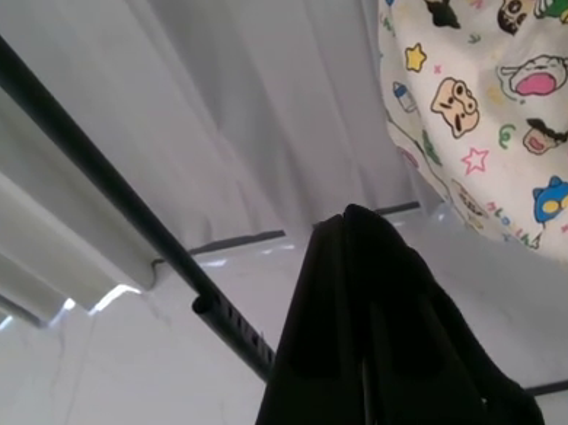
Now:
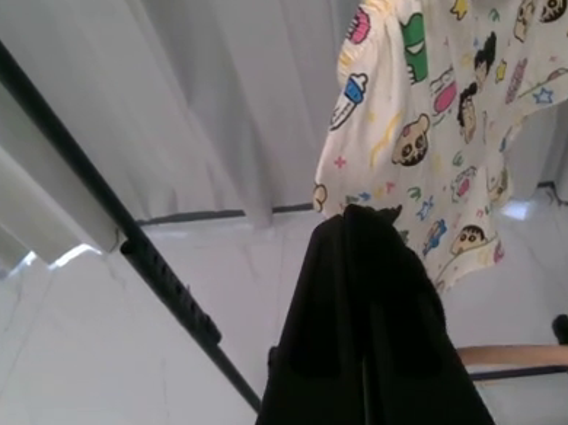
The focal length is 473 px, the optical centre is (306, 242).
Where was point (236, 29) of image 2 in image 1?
[261, 42]
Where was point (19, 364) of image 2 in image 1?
[72, 418]
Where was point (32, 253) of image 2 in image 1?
[70, 300]
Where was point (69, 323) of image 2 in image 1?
[117, 369]
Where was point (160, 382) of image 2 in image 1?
[221, 423]
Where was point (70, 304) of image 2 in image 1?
[116, 349]
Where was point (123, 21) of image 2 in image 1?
[141, 49]
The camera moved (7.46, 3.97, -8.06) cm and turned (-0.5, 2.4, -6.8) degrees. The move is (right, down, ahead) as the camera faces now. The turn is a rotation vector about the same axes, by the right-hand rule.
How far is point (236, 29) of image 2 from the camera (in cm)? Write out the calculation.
Same point in image 1: (261, 42)
Lens distortion: small
With the camera's turn undone = (261, 42) rotated by (0.5, -2.4, 6.8) degrees = (265, 31)
Shift in x = 265 - 236 = 29 px
Pixels from centre = 265 - 306 = -41 px
Depth = (focal length * move right - pixels from centre * move ahead) / shift = (473 * 7.46 - (-41) * (-8.06)) / 29 = (3528.58 - 330.46) / 29 = 3198.12 / 29 = 110.3 cm
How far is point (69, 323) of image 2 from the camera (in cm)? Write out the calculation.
Same point in image 1: (117, 369)
Lens distortion: small
With the camera's turn undone = (117, 369) rotated by (0.5, -2.4, 6.8) degrees = (80, 342)
Shift in y = 342 - 323 = 19 px
Pixels from centre = 342 - 242 = 100 px
Depth = (focal length * move down - pixels from centre * move ahead) / shift = (473 * 3.97 - 100 * (-8.06)) / 19 = (1877.81 - (-806)) / 19 = 2683.81 / 19 = 141.3 cm
